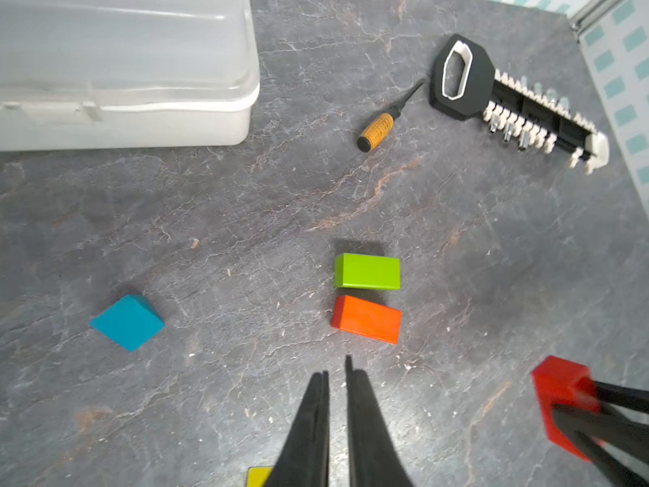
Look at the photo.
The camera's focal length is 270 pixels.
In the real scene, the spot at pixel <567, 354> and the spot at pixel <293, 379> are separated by 35.5 centimetres, point to point.
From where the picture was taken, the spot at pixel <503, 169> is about 37.9 centimetres away.
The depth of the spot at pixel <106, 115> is 20.1 centimetres.
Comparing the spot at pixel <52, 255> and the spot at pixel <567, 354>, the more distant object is the spot at pixel <567, 354>.
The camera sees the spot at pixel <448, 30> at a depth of 41.0 centimetres.
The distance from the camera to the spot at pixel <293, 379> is 25.2 centimetres.
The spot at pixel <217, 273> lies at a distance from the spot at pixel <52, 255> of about 12.3 centimetres.
